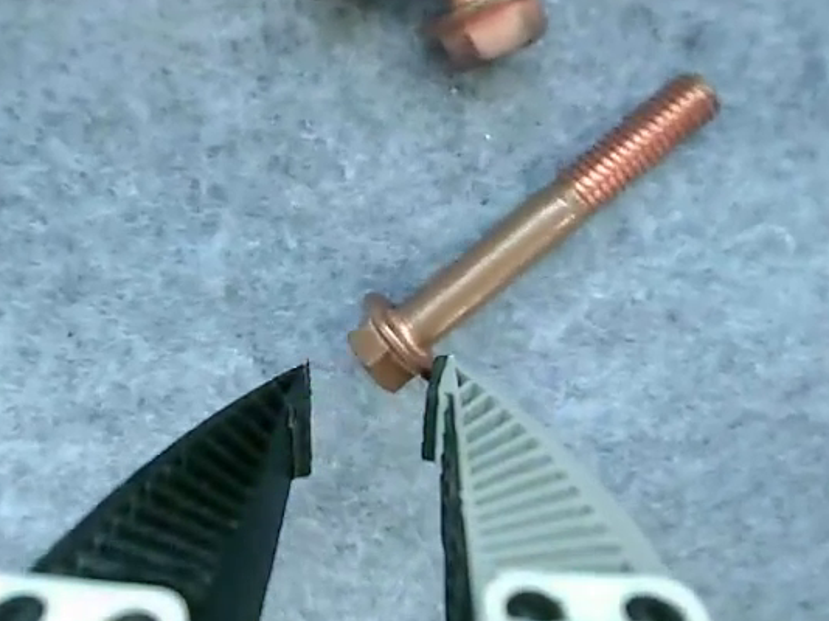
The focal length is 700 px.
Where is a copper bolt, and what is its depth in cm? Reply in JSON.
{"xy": [533, 227], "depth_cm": 12.2}
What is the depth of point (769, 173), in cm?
12.4
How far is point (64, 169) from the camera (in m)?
0.125
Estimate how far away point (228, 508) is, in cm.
9.3
